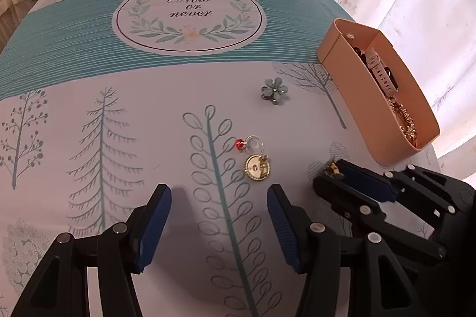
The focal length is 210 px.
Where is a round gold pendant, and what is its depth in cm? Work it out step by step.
Position in the image: (257, 165)
Edge pixels: (257, 154), (257, 180)
Span in pixels = 180 - 154 = 26 px
Real span ~ 1.8 cm
Depth = focal length * real span / span in pixels = 210 * 1.8 / 26 = 14.5 cm
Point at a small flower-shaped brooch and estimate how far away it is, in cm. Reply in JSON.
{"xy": [274, 90], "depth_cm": 16.7}
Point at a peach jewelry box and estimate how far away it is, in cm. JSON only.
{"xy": [387, 144], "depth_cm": 14.3}
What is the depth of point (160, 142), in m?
0.146
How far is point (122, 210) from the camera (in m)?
0.120
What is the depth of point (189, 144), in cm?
14.8
